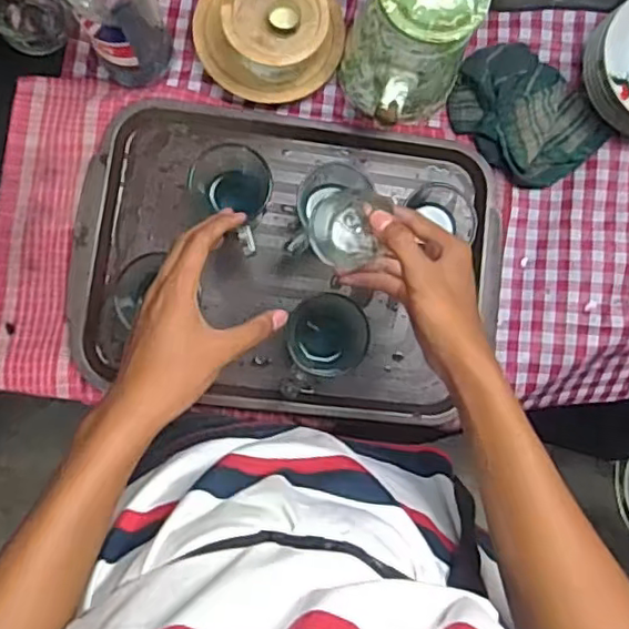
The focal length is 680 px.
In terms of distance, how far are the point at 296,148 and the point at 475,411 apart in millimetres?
393

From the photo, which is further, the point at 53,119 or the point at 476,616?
the point at 53,119

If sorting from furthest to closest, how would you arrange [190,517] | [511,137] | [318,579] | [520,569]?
[511,137], [190,517], [520,569], [318,579]

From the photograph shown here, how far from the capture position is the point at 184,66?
2.387 ft

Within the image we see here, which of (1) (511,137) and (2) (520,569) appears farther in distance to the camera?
(1) (511,137)

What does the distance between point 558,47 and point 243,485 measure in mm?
582

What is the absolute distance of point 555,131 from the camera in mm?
723

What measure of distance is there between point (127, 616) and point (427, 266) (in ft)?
0.878

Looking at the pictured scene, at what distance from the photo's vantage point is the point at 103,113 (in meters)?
0.712

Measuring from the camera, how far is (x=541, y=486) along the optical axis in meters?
0.423

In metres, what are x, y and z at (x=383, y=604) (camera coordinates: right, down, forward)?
(0.034, 0.139, 0.340)

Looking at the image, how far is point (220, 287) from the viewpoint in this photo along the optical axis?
73.5 centimetres

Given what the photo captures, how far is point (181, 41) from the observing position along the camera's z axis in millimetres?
724

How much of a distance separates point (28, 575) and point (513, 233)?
0.563 m

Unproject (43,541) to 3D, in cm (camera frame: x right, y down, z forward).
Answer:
(-14.6, 12.2, 39.5)

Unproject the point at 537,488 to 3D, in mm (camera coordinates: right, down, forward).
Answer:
(139, 107, 424)

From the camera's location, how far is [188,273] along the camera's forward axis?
47.3 centimetres

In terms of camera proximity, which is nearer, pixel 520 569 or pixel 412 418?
pixel 520 569

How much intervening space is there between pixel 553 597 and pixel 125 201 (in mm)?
538

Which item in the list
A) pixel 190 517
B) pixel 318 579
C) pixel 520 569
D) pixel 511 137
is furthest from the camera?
pixel 511 137

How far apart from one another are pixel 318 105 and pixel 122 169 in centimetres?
21.9

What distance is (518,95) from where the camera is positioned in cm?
70.6

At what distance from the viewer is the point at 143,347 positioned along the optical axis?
1.498ft
